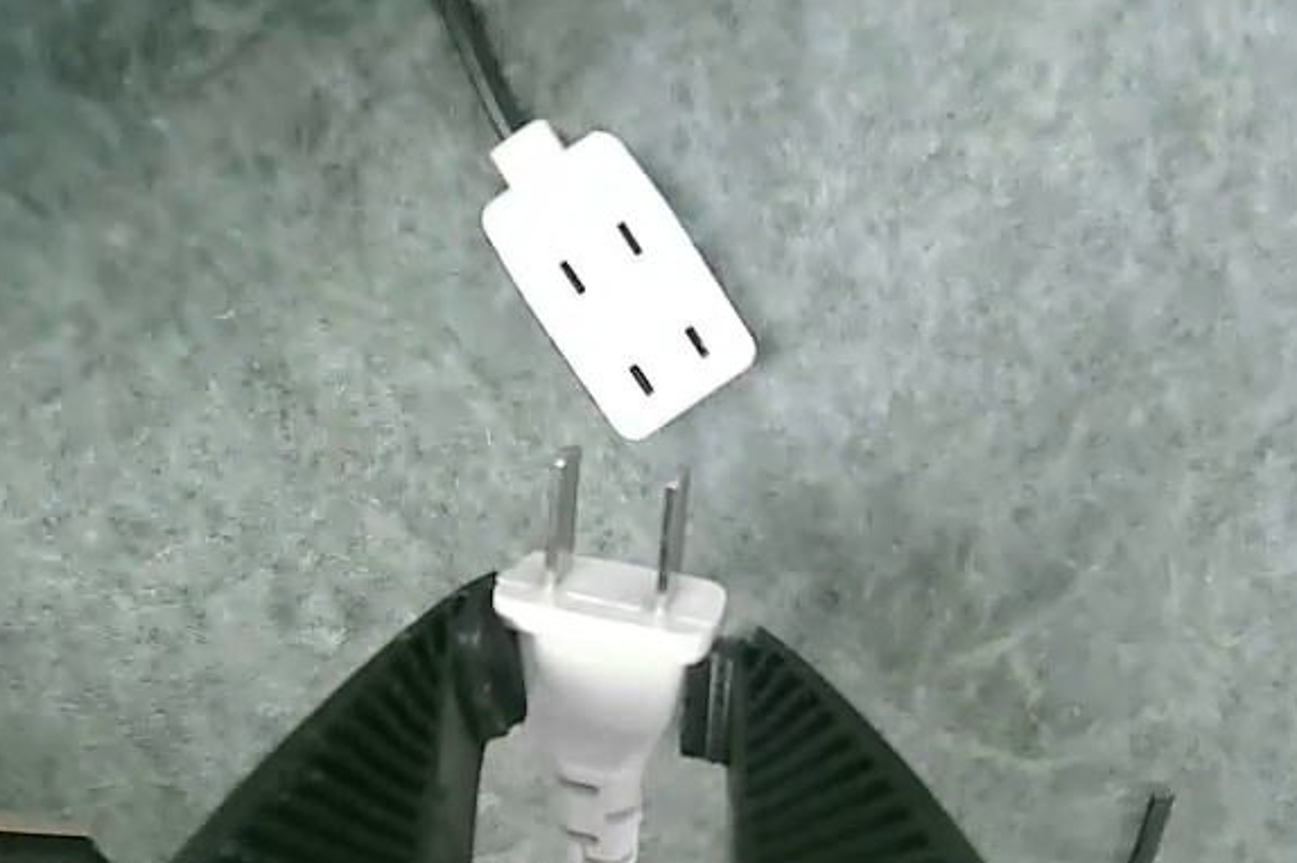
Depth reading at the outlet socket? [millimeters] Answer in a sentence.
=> The camera is 177 mm from the outlet socket.
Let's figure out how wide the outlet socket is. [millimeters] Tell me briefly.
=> The outlet socket: about 30 mm.
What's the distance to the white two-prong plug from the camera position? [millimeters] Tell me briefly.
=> 124 mm.
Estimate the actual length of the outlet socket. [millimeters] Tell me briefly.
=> Approximately 55 mm.
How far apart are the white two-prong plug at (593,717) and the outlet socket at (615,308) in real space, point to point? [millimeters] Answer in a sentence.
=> It comes to 79 mm.
